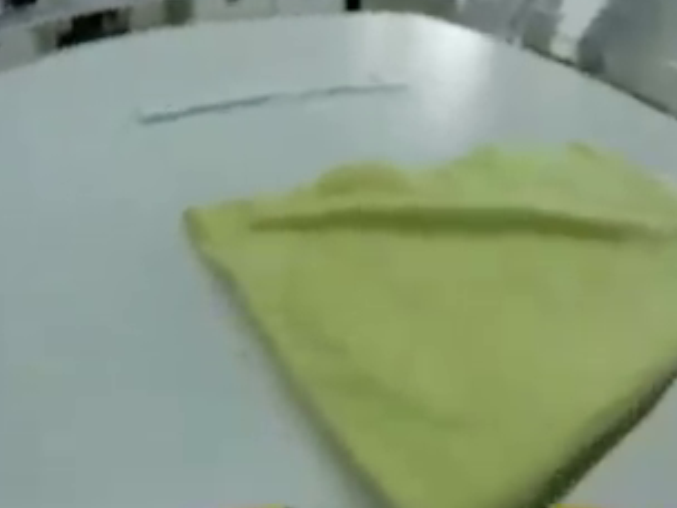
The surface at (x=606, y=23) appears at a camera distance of 148.7 inches.
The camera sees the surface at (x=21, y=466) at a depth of 5.2 inches.
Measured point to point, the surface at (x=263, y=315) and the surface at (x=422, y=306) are 2.8 inches apart.
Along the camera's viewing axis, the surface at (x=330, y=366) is 7.0 inches out.
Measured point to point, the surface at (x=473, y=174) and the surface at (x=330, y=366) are 7.8 inches apart.
